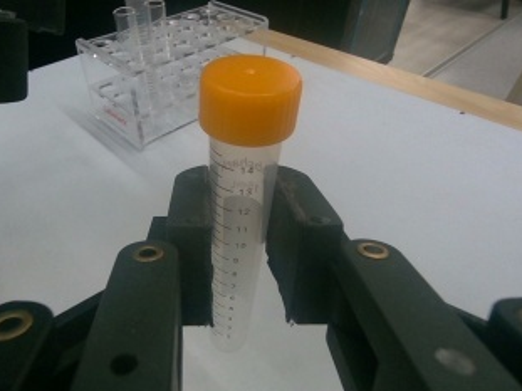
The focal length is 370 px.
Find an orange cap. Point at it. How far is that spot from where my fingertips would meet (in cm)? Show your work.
Where the fingertips would meet: at (241, 222), depth ≈ 11.2 cm
Orange cap: at (249, 99), depth ≈ 6.3 cm
Forward = object depth − fingertip depth = 6.3 − 11.2 = -4.9 cm
Right of the fingertips ≈ -0.3 cm
Down from the fingertips ≈ -2.4 cm
Straight-line distance = √(forward² + right² + down²) = √((-4.9)² + (-0.3)² + (-2.4)²) = 5.5 cm
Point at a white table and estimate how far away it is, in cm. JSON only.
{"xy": [445, 183], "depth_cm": 27.7}
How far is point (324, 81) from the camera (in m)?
0.404
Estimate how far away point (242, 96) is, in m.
0.063
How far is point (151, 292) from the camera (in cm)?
6.1
